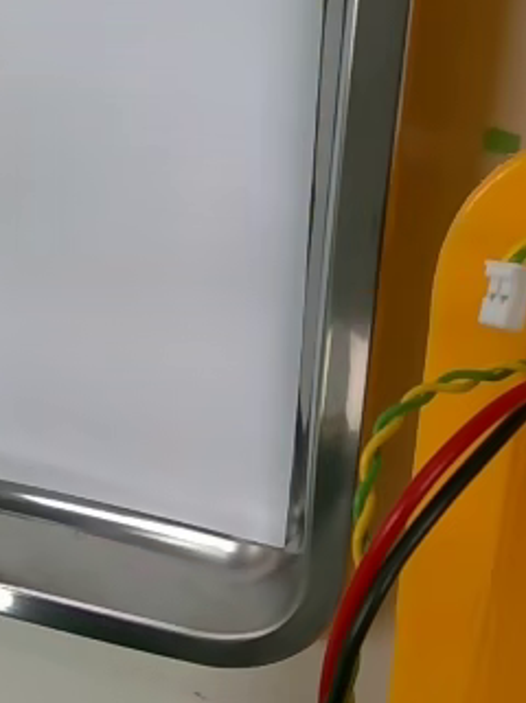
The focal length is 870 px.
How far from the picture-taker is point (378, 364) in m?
0.219

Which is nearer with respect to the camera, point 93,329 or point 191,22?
point 191,22

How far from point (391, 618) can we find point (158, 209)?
0.129 meters

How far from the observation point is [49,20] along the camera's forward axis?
0.703 ft

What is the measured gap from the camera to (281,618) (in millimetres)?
216

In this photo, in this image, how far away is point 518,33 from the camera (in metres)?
0.184

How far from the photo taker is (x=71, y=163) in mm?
225

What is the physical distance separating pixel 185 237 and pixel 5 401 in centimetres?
8.0

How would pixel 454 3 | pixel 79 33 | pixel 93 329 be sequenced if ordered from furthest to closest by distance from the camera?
pixel 93 329
pixel 79 33
pixel 454 3

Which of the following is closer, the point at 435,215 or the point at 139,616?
the point at 435,215

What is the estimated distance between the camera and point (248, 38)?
0.200m

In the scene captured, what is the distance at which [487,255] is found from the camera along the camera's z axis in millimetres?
134

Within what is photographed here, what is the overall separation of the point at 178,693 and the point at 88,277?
14.0cm

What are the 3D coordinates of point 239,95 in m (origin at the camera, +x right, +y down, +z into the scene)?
(-0.005, -0.059, 0.205)

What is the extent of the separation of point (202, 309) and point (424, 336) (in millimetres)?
57

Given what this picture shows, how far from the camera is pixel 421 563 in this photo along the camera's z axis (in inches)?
6.13

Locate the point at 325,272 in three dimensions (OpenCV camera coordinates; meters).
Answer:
(0.013, -0.017, 0.184)

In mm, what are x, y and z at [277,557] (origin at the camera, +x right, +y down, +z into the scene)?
(4, 57, 239)

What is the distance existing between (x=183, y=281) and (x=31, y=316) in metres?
0.048

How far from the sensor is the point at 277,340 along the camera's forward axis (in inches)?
8.77

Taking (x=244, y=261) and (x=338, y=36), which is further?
(x=244, y=261)

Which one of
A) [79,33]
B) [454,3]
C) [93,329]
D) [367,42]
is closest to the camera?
[367,42]
